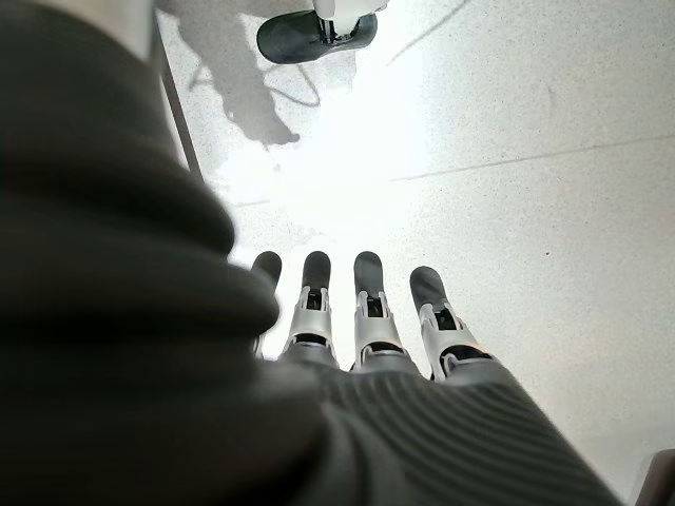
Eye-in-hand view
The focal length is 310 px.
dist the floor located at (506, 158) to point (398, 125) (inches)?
7.3
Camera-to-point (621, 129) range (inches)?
19.1
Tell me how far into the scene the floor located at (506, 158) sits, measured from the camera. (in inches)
20.2
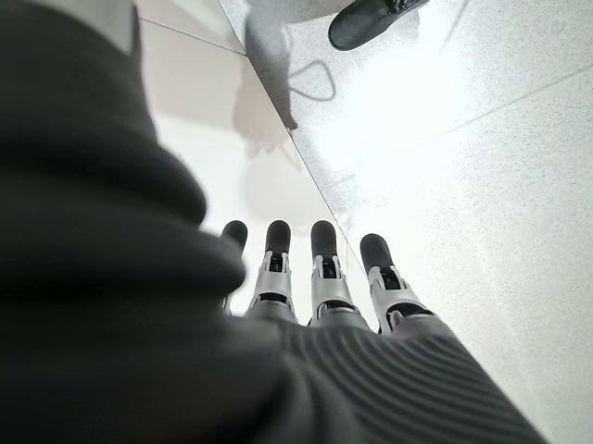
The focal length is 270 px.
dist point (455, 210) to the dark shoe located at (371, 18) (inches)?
15.3
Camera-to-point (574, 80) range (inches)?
16.1
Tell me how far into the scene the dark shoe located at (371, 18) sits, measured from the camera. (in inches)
17.1
